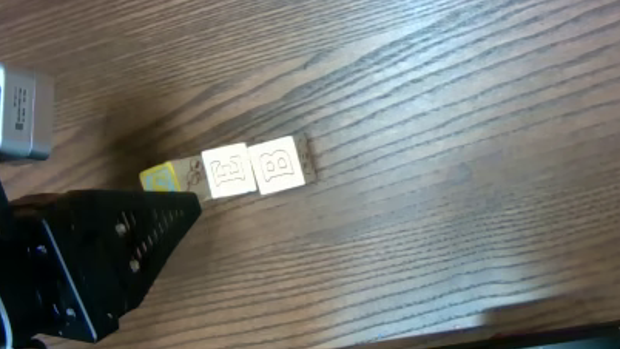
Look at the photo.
In the real world, how wide is the block at x=224, y=161? 29 millimetres
Tell me the distance from the viewpoint to the block at x=224, y=161. 307 millimetres
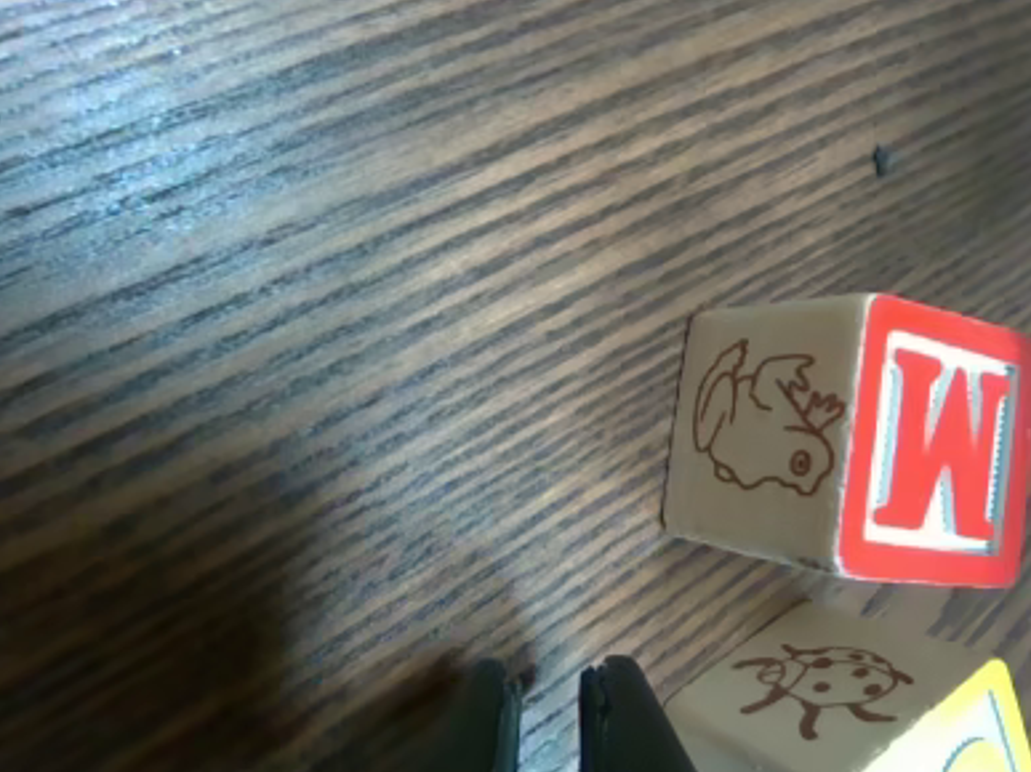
Tell me the distance from the viewpoint to the block at x=859, y=397. 88 millimetres
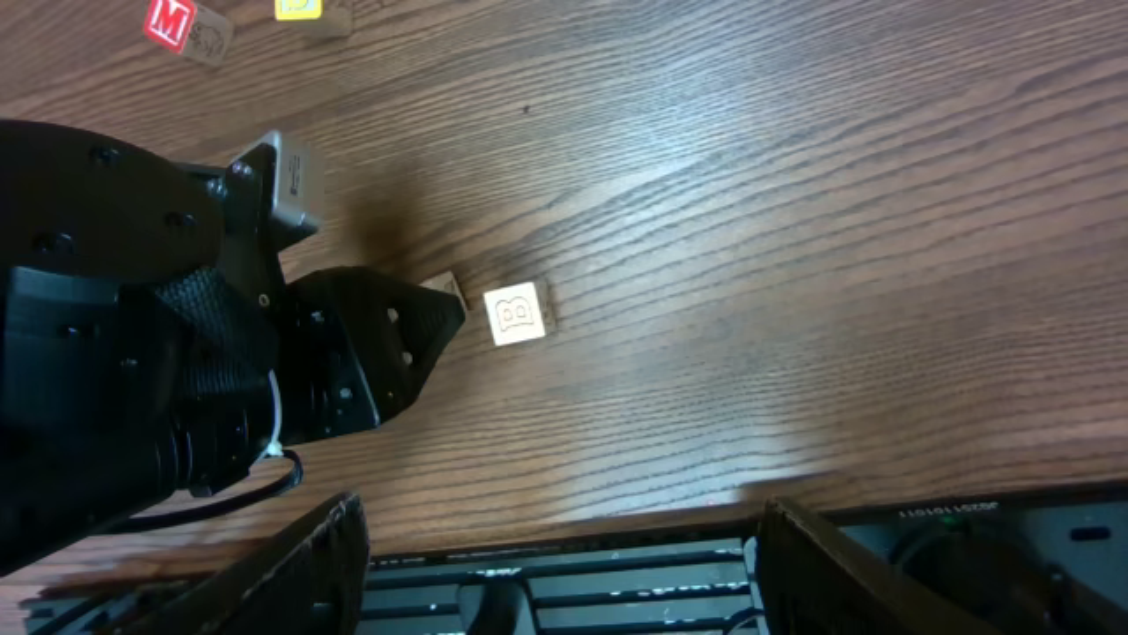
Tell me the distance from the viewpoint to the block at x=519, y=311. 311 millimetres
